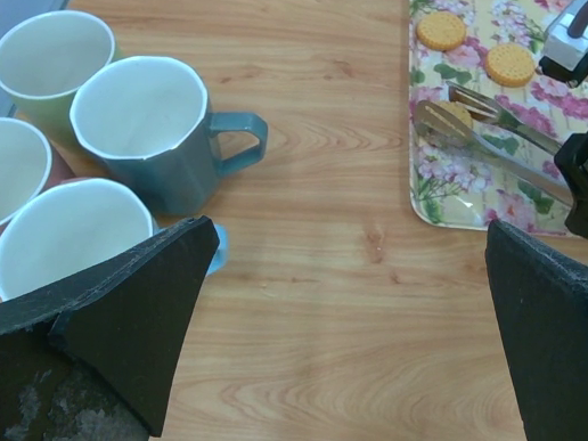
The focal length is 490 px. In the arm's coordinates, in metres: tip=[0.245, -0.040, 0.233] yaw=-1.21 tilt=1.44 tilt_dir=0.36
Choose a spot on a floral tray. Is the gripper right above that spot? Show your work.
Floral tray: pixel (465, 193)
Where the gripper would land: (333, 365)
Error right in the picture ≈ 0.107 m
Error up in the picture ≈ 0.137 m
Picture right, in the arm's axes = (cos(yaw), sin(yaw)) = (cos(-1.21), sin(-1.21)) = (0.353, -0.936)
Picture up, in the arm's axes = (-sin(yaw), cos(yaw)) = (0.936, 0.353)
Move = error right × picture right + error up × picture up = 0.107 × (0.353, -0.936) + 0.137 × (0.936, 0.353) = (0.166, -0.052) m
Goal = tip + move = (0.245, -0.040) + (0.166, -0.052) = (0.411, -0.092) m
Distance to move = √(0.166² + (-0.052)²) = 0.174 m
Lined up (within 0.02 m)? 0.174 ≥ 0.02, so no
